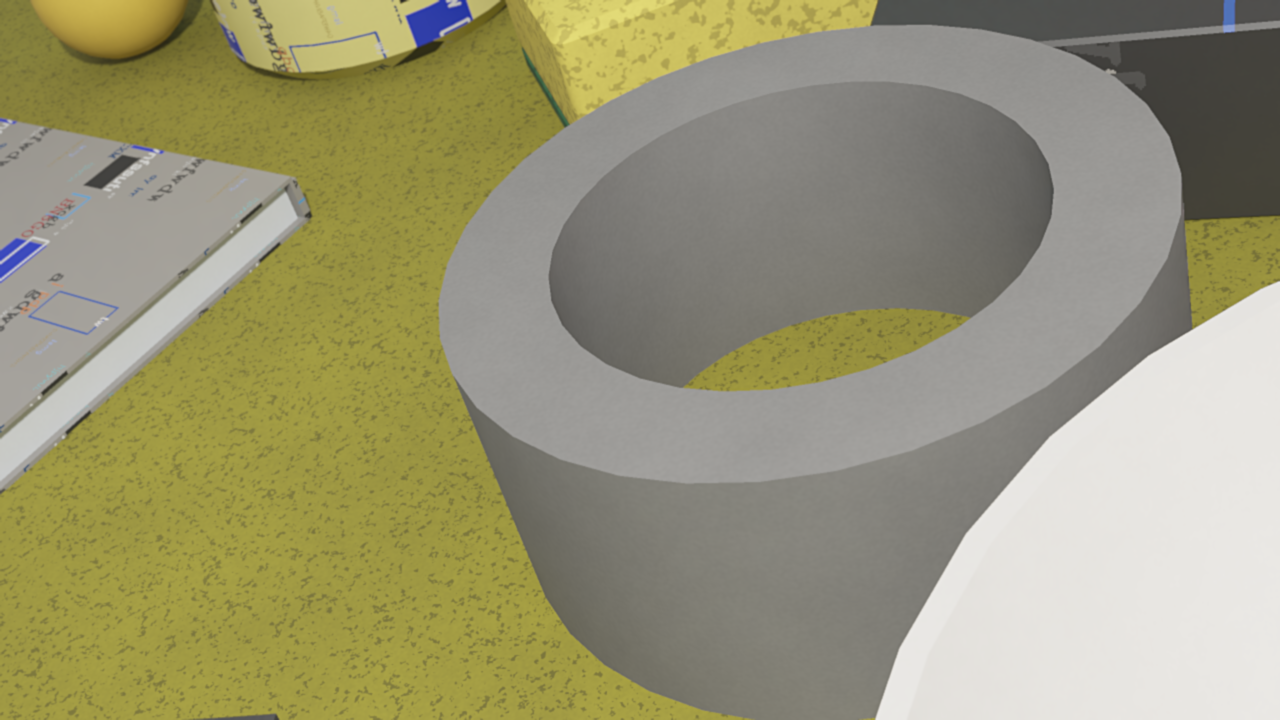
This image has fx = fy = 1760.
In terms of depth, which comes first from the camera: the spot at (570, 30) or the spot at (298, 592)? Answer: The closer one is the spot at (298, 592).
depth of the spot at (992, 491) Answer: I'd say 22.6cm.
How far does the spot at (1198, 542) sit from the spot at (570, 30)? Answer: roughly 19.1cm
